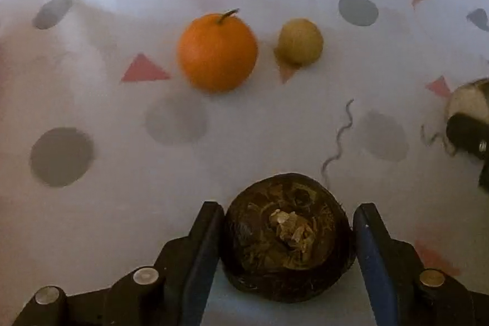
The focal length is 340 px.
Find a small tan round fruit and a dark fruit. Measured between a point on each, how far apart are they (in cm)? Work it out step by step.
Small tan round fruit: at (301, 42), depth ≈ 18.2 cm
Dark fruit: at (285, 241), depth ≈ 9.6 cm
Difference across the image ≈ 7.8 cm
Depth difference = 18.2 - 9.6 = 8.6 cm
Total distance = √(difference across the image² + depth difference²) = √(7.8² + 8.6²) = 11.6 cm
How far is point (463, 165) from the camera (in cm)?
16.9
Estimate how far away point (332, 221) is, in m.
0.104
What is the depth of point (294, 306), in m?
0.108
